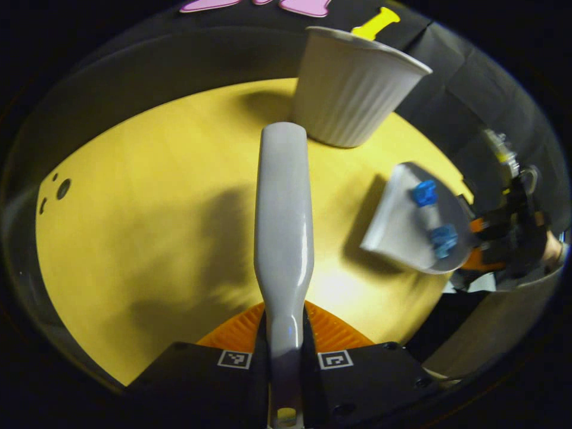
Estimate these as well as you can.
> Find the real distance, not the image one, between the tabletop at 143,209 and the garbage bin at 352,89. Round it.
approx. 37 centimeters
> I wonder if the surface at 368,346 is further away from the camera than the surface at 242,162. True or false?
false
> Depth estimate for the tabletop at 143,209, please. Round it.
approx. 22 centimeters
